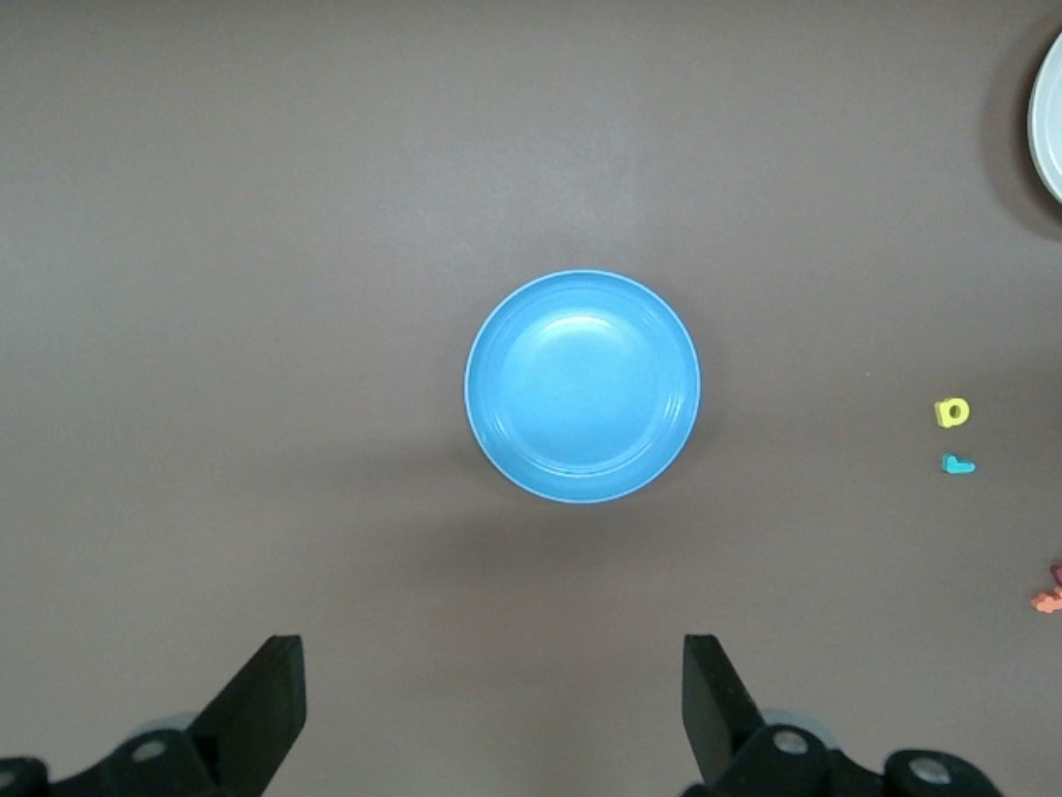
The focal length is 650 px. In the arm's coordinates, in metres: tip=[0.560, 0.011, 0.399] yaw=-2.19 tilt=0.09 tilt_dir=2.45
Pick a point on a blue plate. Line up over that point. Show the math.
Blue plate: at (584, 374)
Going straight down, the gripper lands at: (527, 395)
Offset right in the picture ≈ 0.050 m
Offset up in the picture ≈ 0.018 m
Picture right, in the arm's axes = (cos(yaw), sin(yaw)) = (cos(-2.19), sin(-2.19)) = (-0.580, -0.814)
Picture up, in the arm's axes = (-sin(yaw), cos(yaw)) = (0.814, -0.580)
Move = offset right * picture right + offset up * picture up = 0.050 * (-0.580, -0.814) + 0.018 * (0.814, -0.580) = (-0.014, -0.051) m
Goal = tip + move = (0.560, 0.011) + (-0.014, -0.051) = (0.546, -0.040) m
Distance to move = sqrt((-0.014)^2 + (-0.051)^2) = 0.053 m
Lined up before the move (within 0.02 m)? 0.053 >= 0.02, so no
